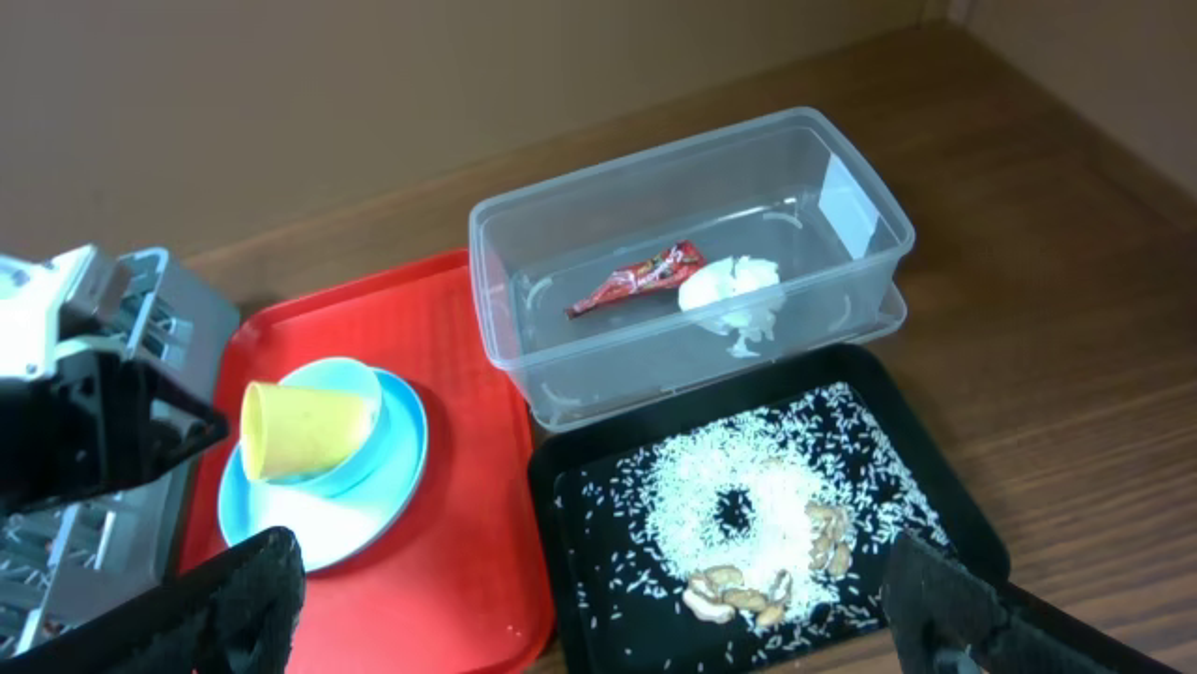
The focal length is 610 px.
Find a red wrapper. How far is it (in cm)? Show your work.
Location: (659, 274)
Opposite edges: (568, 312), (700, 255)
Size in the image = √((700 - 568)² + (312 - 255)²) = 144 px
Actual size ≈ 13.1 cm
Depth = focal length × actual size / size in the image = 610 × 13.1 / 144 = 55.5 cm
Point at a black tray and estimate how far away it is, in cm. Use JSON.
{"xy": [679, 639], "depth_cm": 39.0}
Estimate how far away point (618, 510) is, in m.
0.448
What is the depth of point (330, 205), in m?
0.739
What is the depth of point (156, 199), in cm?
68.4
